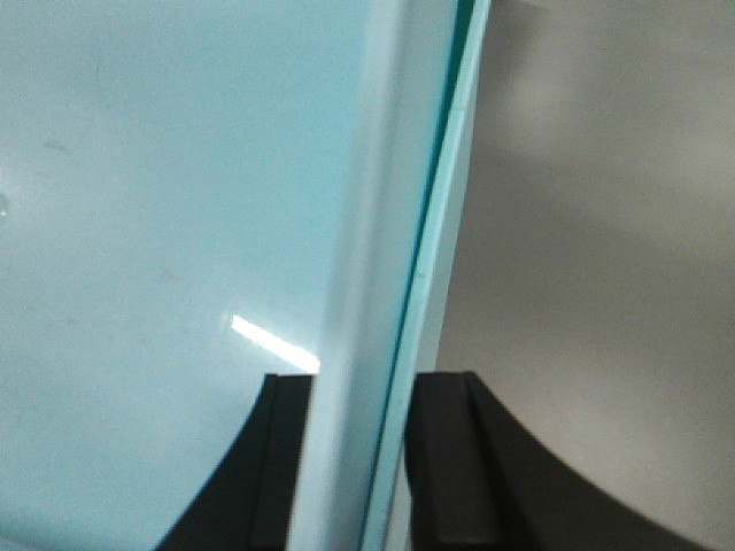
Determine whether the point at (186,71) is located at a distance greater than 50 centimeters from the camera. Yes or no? no
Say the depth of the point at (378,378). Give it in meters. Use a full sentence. The camera is separated from the point at (378,378) by 0.100 meters.
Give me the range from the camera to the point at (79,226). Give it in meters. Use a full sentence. The point at (79,226) appears at a camera distance of 0.212 meters.
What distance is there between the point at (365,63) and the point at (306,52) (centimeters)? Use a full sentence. The actual distance between the point at (365,63) and the point at (306,52) is close to 2.3 centimeters.
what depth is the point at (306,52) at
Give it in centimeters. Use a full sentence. In camera coordinates, the point at (306,52) has a depth of 20.5 centimeters.
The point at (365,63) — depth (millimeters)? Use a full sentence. In this image, the depth of the point at (365,63) is roughly 199 millimeters.
